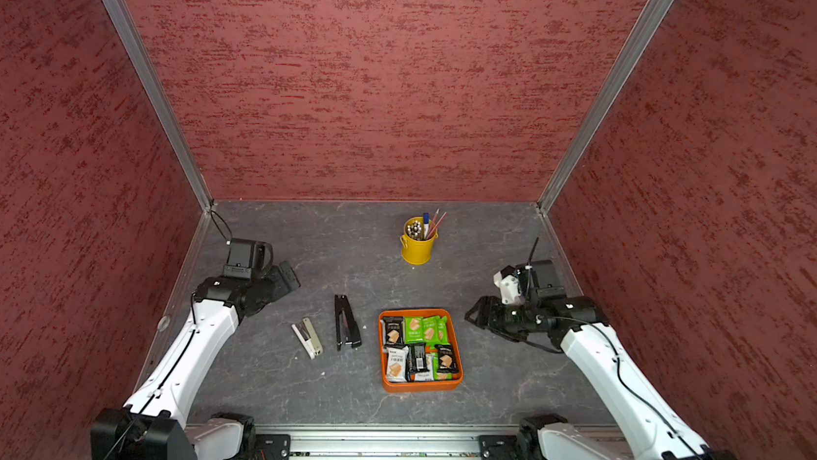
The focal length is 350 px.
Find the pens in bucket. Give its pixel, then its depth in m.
(425, 228), 1.040 m
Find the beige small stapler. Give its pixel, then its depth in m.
(310, 342), 0.889 m
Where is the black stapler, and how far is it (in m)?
(347, 333), 0.908 m
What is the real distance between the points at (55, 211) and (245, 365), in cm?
51.1
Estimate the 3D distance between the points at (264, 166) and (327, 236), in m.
0.312
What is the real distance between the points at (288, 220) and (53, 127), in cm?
64.5
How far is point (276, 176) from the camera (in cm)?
119.4
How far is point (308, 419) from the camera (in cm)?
80.2
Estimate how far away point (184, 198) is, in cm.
114.5
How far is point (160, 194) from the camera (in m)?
0.993
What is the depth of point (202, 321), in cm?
51.6
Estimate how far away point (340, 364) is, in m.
0.881
